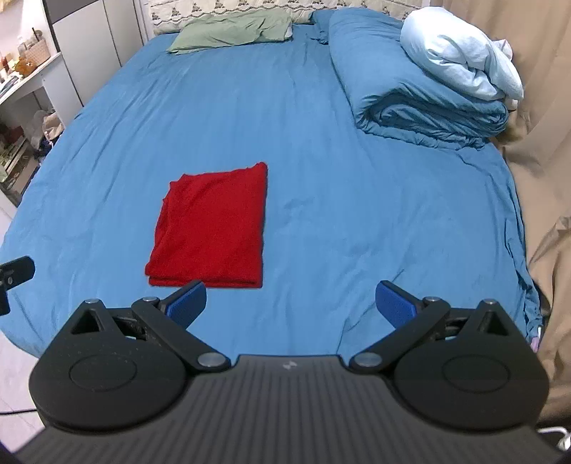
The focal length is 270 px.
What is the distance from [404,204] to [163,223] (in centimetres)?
56.7

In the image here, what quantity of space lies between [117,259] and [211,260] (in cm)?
22.4

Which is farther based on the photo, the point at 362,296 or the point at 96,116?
the point at 96,116

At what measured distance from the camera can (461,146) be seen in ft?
2.495

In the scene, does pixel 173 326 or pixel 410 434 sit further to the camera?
pixel 173 326

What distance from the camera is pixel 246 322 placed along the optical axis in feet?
1.363

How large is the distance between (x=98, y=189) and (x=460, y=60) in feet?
3.751

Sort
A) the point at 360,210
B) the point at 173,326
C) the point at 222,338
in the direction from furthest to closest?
the point at 360,210
the point at 222,338
the point at 173,326

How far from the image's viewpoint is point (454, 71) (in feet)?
1.796

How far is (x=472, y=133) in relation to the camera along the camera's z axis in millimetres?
723

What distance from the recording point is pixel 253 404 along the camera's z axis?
4.6cm

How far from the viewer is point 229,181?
2.041 ft

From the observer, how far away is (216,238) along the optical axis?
51.2cm

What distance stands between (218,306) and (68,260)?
410 millimetres

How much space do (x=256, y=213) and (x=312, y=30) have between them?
5.003 feet

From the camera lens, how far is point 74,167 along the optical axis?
68.1 centimetres

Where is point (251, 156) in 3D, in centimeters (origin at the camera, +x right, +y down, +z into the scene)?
(-11.3, -21.9, 70.5)

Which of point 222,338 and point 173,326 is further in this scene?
point 222,338

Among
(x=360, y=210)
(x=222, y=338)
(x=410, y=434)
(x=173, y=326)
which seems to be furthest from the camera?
(x=360, y=210)

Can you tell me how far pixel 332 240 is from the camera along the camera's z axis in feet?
1.737

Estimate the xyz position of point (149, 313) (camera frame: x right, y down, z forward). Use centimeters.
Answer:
(-4.9, 2.7, 7.9)

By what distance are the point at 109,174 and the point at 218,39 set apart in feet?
3.935

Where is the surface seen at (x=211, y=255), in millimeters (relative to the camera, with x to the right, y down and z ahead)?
(-152, 37, 484)
